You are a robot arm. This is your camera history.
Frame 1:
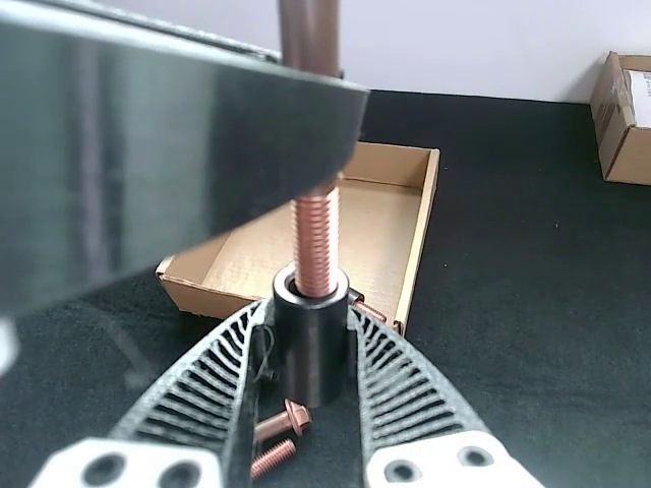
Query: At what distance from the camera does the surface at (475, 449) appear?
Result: Around 8 centimetres
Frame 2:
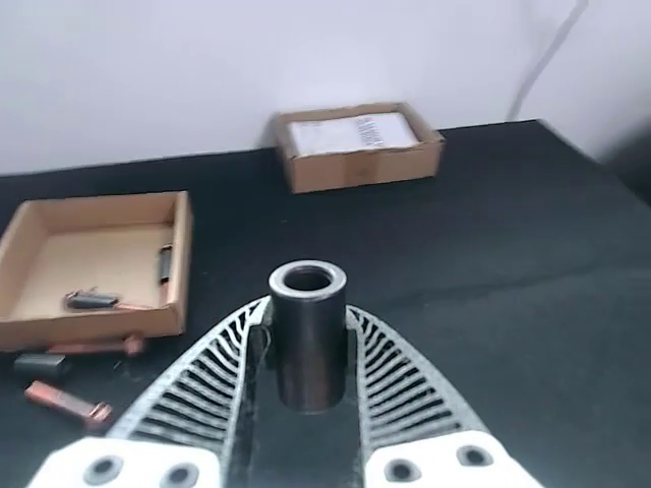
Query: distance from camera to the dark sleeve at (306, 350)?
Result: Around 12 centimetres
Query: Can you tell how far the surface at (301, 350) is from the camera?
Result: Around 12 centimetres
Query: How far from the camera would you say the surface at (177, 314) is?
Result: Around 37 centimetres
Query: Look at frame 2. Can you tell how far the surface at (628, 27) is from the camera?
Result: Around 65 centimetres
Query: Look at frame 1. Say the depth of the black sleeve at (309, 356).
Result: Around 12 centimetres
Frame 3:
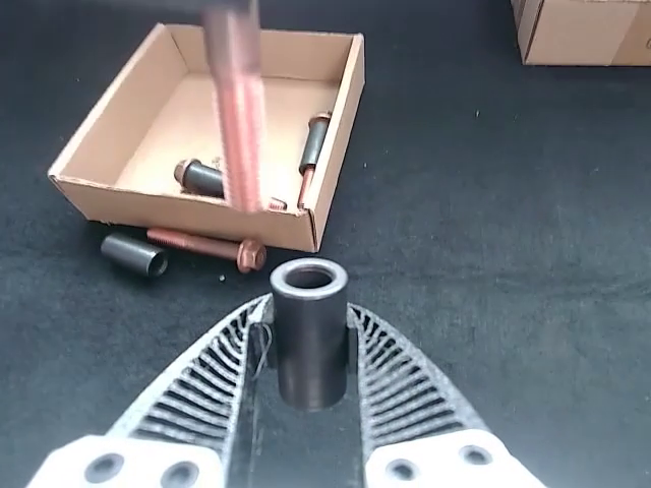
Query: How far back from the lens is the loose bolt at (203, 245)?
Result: Around 27 centimetres
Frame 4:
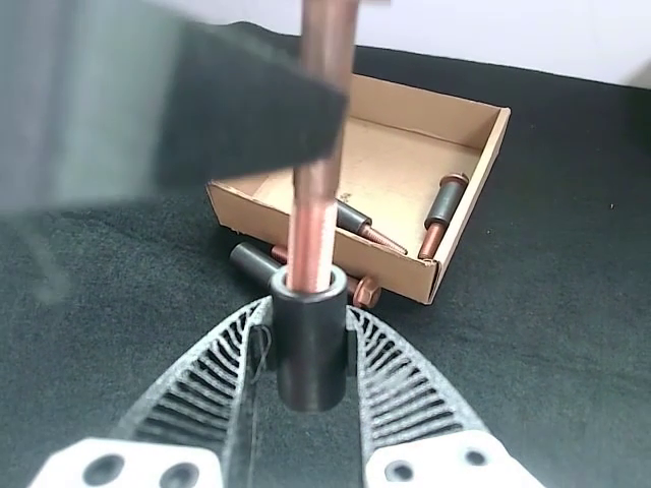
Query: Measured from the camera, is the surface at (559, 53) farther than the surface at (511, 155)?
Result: Yes
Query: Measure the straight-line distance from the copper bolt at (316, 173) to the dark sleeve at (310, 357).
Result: Around 5 centimetres
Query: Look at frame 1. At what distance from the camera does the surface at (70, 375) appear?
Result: Around 29 centimetres
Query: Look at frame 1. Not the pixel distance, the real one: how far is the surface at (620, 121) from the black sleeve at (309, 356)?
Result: Around 34 centimetres
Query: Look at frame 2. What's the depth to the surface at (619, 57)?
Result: Around 68 centimetres
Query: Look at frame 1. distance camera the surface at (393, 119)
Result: Around 45 centimetres
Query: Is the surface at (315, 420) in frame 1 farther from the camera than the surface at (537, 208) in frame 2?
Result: No
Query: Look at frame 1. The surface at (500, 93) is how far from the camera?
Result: Around 46 centimetres
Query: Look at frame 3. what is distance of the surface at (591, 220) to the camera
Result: Around 27 centimetres
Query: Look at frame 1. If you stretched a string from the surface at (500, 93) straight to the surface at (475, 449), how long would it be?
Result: Around 44 centimetres
